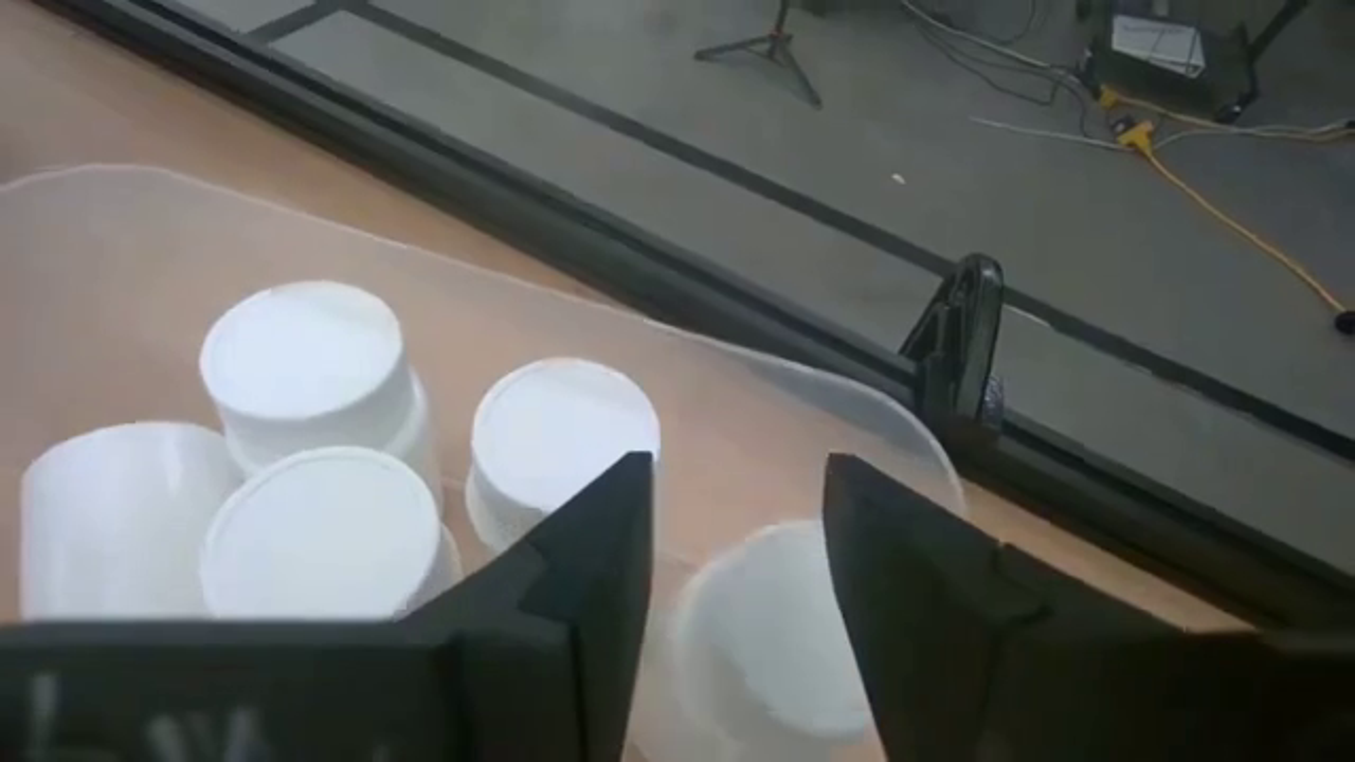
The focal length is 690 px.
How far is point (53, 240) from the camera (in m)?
0.23
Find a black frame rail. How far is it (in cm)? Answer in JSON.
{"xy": [1112, 506], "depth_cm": 21.8}
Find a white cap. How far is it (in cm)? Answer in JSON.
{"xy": [322, 542], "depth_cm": 11.4}
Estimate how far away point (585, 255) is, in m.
0.26
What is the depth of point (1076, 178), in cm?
201.7
